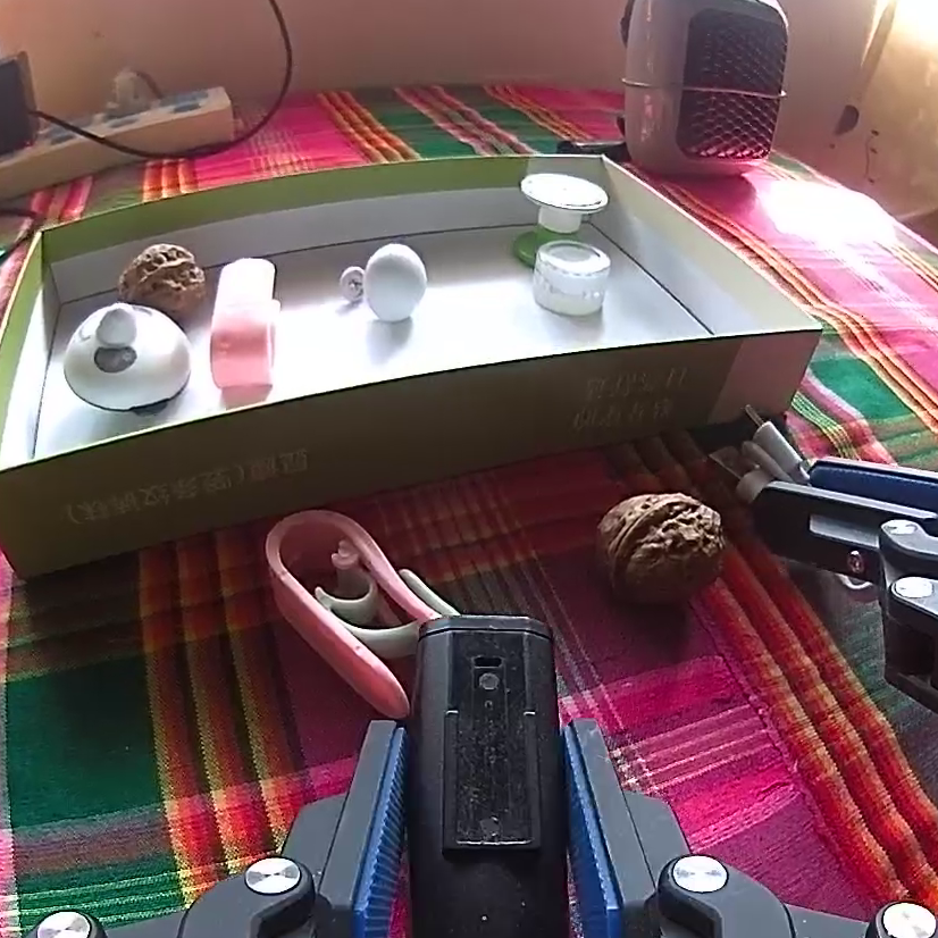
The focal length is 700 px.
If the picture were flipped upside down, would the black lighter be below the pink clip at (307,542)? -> no
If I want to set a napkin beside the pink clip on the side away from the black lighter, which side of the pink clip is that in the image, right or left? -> left
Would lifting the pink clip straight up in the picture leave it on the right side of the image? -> no
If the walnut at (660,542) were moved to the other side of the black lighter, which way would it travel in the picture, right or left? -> left
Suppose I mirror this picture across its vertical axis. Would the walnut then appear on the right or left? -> left
